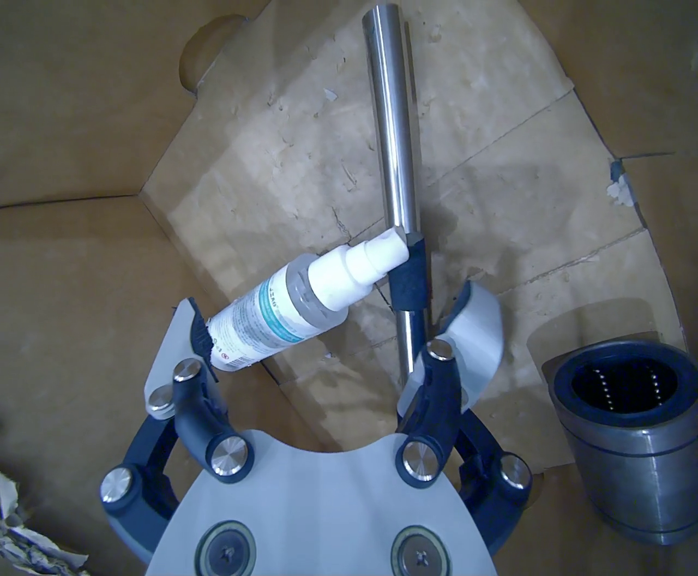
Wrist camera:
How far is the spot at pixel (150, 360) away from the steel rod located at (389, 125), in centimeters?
16.4 centimeters

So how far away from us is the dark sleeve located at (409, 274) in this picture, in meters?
0.116 meters

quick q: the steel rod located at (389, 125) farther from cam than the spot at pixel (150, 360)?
No

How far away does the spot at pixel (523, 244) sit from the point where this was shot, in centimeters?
11.1 centimeters

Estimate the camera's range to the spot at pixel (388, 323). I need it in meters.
0.147 meters

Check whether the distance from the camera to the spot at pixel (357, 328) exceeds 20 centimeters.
No

